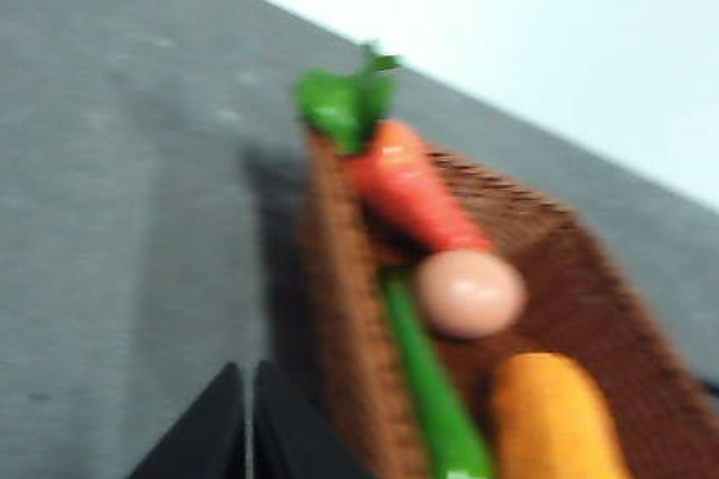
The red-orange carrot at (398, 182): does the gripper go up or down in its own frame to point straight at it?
Down.
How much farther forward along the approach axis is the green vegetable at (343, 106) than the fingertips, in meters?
About 0.266 m.
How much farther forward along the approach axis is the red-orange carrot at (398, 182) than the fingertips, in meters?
About 0.259 m.
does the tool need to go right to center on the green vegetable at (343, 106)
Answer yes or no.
Yes.
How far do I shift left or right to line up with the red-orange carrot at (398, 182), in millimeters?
74 mm right.
